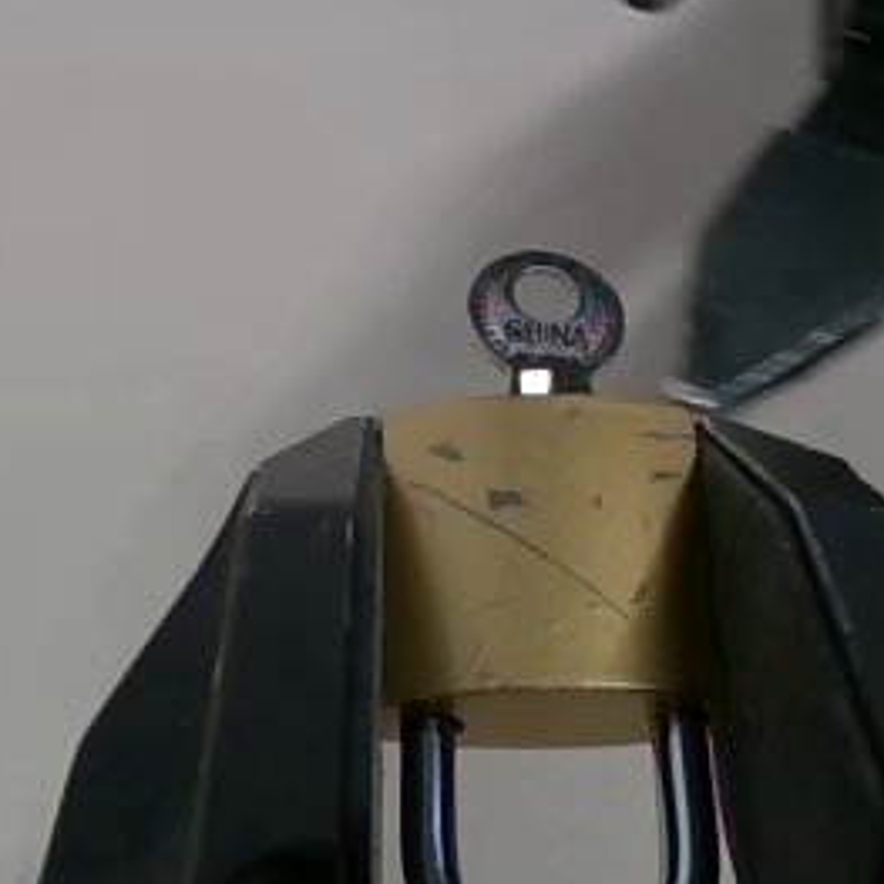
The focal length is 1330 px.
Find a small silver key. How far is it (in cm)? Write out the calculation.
Location: (546, 324)
Edge pixels: (472, 320), (623, 320)
Size in the image = 623 - 472 = 151 px
Real size ≈ 1.3 cm
Distance from the camera = focal length × real size / size in the image = 1330 × 1.3 / 151 = 11.5 cm
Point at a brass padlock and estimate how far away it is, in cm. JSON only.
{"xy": [539, 583], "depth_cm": 8.8}
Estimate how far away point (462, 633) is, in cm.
8.8
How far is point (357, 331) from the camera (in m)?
0.24
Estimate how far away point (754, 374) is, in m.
0.15
